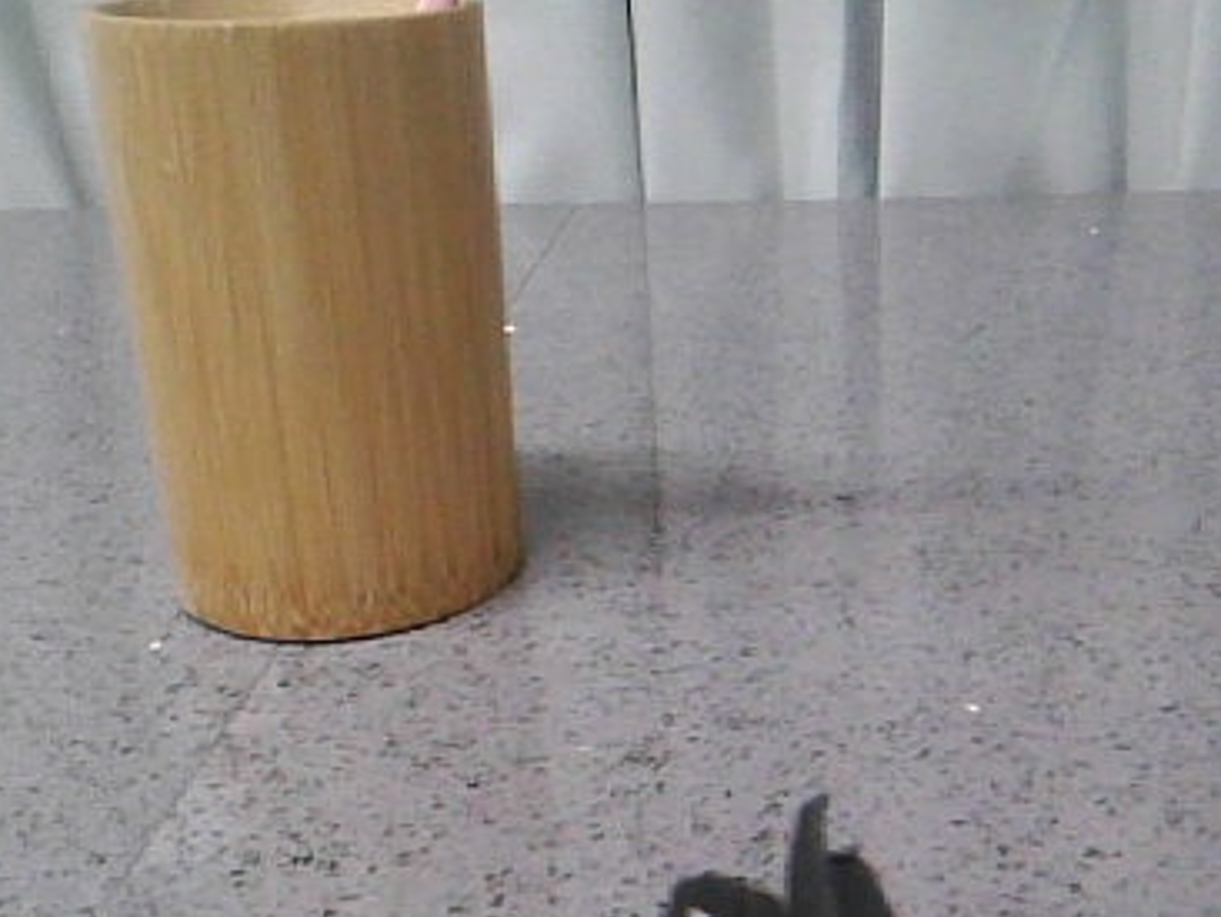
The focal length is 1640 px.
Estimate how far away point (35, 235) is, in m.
0.73
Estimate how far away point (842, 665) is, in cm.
34.6
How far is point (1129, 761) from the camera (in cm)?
30.8
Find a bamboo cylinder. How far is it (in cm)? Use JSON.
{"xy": [295, 131], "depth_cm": 31.9}
